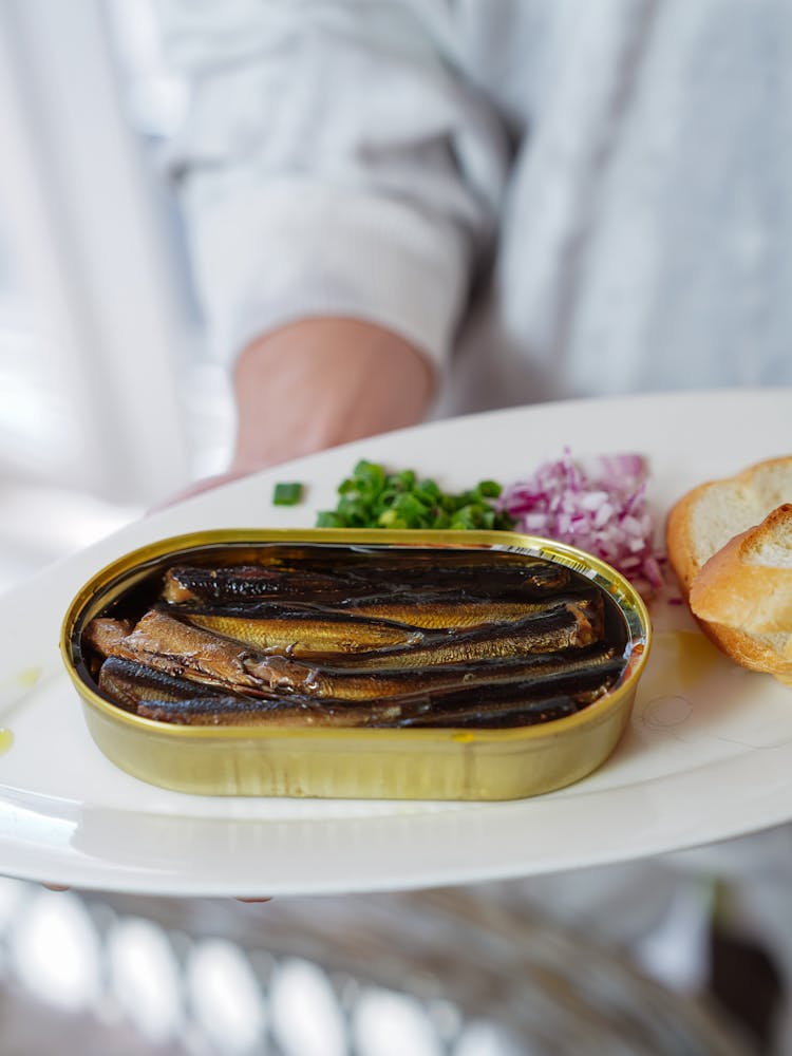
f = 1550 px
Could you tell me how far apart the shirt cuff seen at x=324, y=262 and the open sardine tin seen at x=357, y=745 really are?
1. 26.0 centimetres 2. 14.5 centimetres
1
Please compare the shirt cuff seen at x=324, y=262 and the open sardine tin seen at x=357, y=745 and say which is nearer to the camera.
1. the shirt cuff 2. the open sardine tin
2
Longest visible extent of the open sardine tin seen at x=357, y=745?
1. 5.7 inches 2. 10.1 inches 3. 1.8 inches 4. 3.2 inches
1
